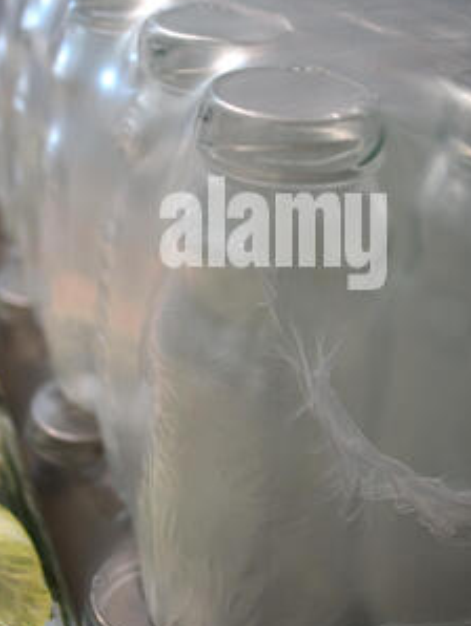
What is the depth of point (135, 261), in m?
0.51
